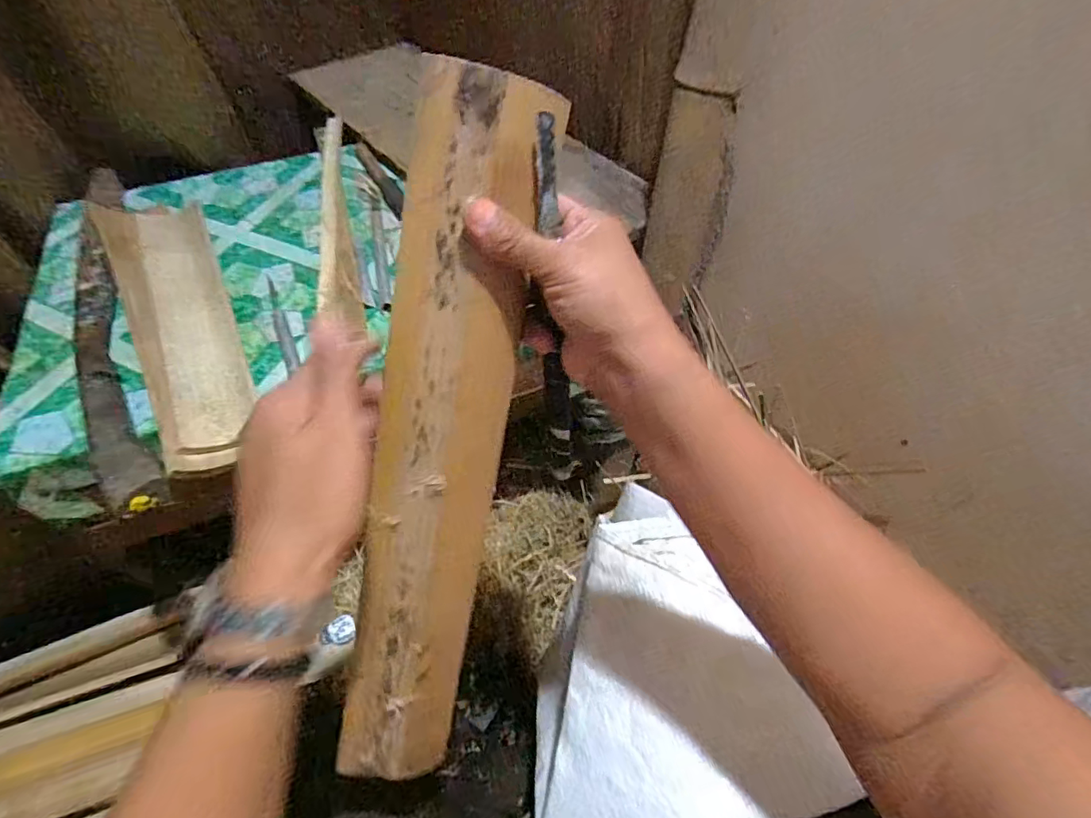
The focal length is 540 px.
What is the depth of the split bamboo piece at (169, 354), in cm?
50.3
